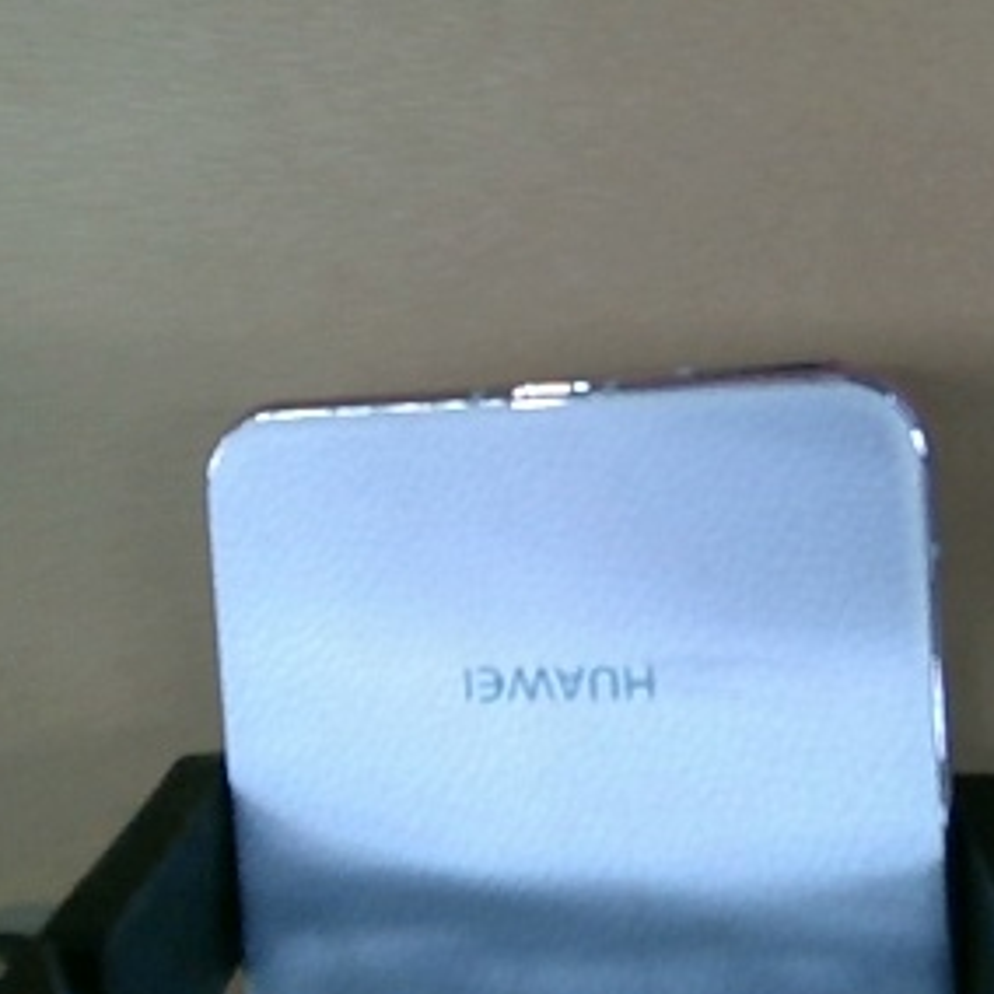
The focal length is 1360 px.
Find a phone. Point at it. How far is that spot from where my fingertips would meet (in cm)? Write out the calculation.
Where the fingertips would meet: pixel (609, 817), depth ≈ 16.4 cm
Phone: pixel (586, 701), depth ≈ 13.4 cm
Forward = object depth − fingertip depth = 13.4 − 16.4 = -3.0 cm
Right of the fingertips ≈ 0.0 cm
Down from the fingertips ≈ -2.2 cm
Total distance = √(forward² + right² + down²) = √((-3.0)² + 0.0² + (-2.2)²) = 3.7 cm
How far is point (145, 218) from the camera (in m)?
0.159
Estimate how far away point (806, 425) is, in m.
0.132
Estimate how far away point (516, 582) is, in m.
0.134
